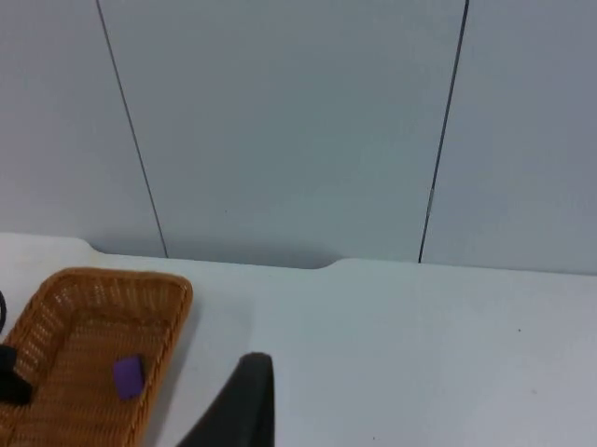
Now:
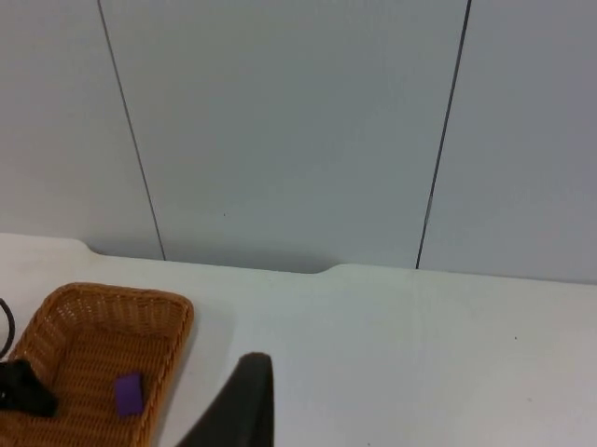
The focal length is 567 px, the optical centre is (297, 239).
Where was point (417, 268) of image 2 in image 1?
[420, 262]
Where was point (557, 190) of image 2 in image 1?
[559, 181]
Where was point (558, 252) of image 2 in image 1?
[561, 244]
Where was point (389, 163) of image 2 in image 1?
[390, 156]
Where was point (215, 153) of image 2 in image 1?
[216, 149]
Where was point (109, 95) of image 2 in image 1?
[109, 92]
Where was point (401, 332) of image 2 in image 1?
[404, 326]
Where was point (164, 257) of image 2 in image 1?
[167, 254]
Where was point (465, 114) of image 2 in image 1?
[466, 106]
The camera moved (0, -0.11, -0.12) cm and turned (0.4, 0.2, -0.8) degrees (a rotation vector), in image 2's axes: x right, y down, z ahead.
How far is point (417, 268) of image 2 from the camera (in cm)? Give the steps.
In image 1: (420, 262)
Lens distortion: small
With the camera's turn undone = (420, 262) rotated by (-0.4, -0.2, 0.8) degrees = (418, 268)
Parallax in x = 418 - 417 = 1 px, too small to triangulate
Depth: about 85.0 cm
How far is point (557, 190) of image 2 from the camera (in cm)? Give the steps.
In image 1: (559, 181)
Lens distortion: small
With the camera's turn undone = (559, 181) rotated by (-0.4, -0.2, 0.8) degrees = (557, 189)
Parallax in y = 189 - 190 = -1 px, too small to triangulate
Depth: about 70.3 cm
